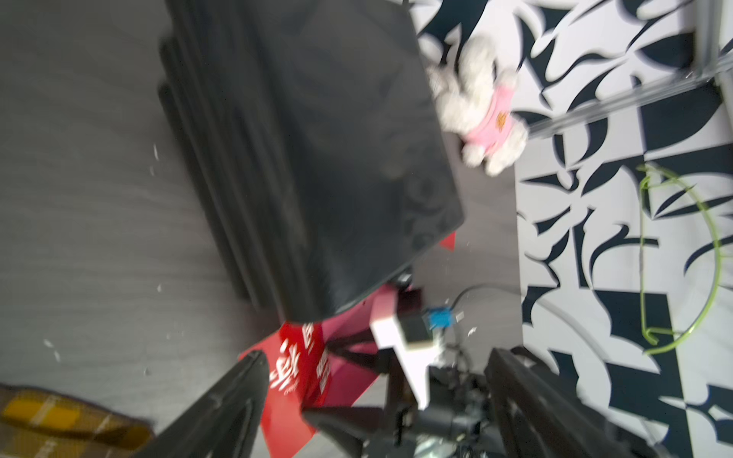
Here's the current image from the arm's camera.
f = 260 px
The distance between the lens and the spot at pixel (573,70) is 0.653m.
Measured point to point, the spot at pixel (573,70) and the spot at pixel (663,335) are 0.630m apart.
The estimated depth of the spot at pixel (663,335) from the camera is 0.588m.
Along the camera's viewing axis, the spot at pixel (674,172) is 0.623m out.
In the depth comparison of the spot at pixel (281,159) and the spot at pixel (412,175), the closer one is the spot at pixel (281,159).
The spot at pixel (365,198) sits 0.170m from the camera.
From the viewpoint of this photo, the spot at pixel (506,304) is 0.679m away.
